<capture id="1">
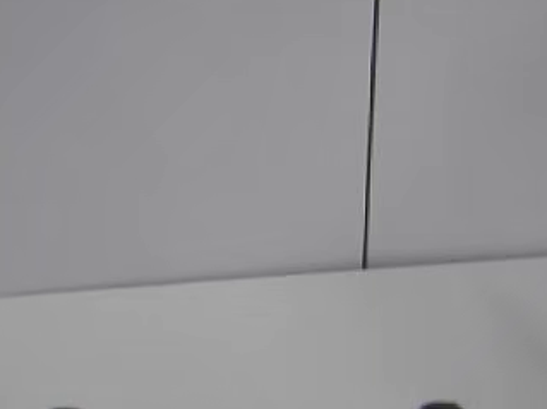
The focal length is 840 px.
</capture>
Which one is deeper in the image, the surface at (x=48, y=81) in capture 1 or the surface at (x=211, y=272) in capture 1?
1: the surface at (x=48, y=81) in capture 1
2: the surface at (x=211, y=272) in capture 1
2
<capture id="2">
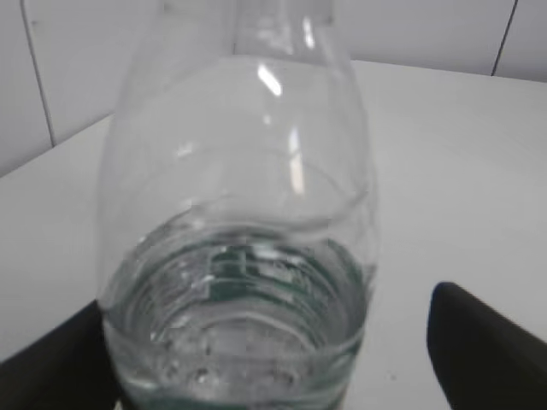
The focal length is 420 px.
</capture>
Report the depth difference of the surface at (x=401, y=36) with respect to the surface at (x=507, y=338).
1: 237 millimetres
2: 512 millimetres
2
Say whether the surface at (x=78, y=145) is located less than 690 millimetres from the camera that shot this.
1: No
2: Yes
2
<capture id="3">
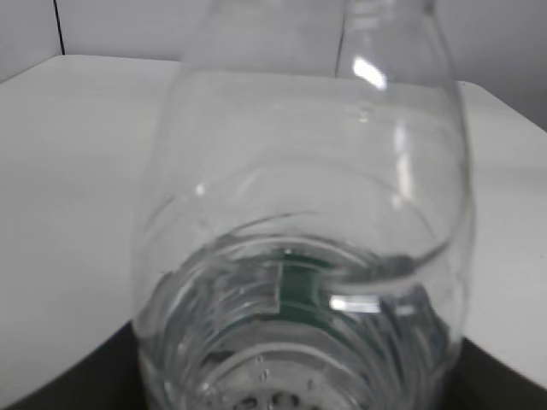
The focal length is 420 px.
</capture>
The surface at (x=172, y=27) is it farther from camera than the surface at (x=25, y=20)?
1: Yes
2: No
1
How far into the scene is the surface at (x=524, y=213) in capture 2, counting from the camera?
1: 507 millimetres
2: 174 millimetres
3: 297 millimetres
3
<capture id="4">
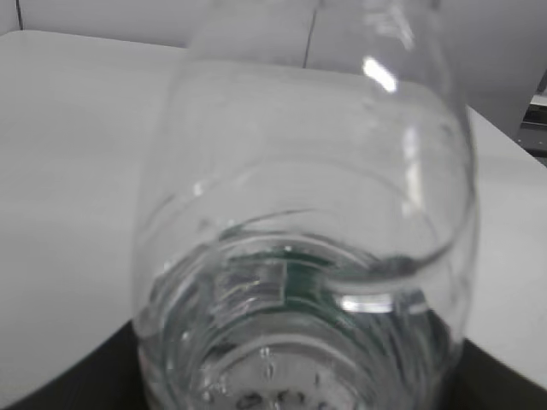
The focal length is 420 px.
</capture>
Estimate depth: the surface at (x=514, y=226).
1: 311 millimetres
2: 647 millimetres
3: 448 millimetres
1
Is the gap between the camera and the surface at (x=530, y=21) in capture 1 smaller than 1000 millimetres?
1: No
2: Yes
2
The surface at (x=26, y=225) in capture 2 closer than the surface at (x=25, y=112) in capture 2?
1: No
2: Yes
2
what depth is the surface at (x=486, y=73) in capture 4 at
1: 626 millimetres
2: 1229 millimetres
1
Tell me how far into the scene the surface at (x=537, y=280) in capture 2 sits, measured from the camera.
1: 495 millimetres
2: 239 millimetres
2
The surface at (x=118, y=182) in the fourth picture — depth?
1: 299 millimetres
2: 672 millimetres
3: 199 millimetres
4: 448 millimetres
1
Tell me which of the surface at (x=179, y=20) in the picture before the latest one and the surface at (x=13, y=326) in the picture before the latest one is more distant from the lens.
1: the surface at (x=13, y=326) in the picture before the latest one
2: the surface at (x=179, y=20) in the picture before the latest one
2
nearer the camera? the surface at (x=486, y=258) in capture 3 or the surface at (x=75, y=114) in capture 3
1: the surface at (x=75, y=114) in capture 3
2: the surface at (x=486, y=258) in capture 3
2
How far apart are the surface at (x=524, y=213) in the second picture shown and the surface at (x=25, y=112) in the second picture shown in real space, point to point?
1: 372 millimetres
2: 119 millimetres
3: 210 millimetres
1
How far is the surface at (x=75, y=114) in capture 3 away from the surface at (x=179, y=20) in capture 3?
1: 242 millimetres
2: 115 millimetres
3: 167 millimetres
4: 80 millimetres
1
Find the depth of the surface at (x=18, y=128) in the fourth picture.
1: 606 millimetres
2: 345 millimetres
2
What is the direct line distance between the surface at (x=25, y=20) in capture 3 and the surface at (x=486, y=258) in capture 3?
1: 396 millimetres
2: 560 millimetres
2
